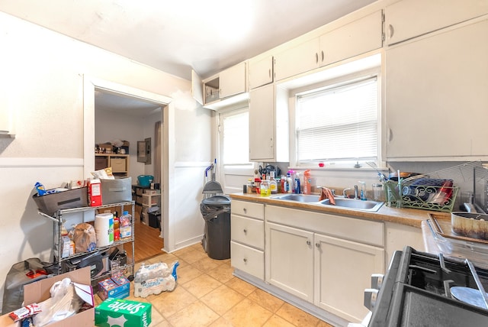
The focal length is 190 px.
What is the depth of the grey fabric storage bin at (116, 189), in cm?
196.8
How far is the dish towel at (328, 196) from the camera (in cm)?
187.5
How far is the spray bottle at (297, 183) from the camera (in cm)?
218.0
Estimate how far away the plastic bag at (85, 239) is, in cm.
177.0
